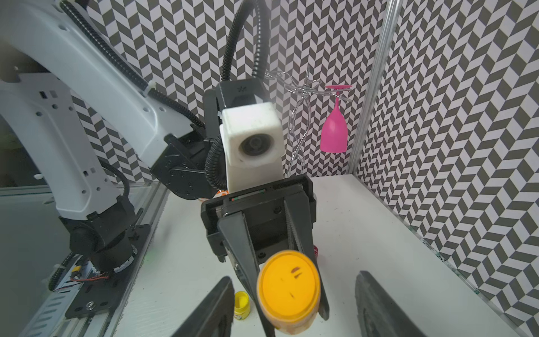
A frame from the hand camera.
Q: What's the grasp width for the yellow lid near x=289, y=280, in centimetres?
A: 3.1 centimeters
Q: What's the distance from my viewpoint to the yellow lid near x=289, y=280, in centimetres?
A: 9.7 centimeters
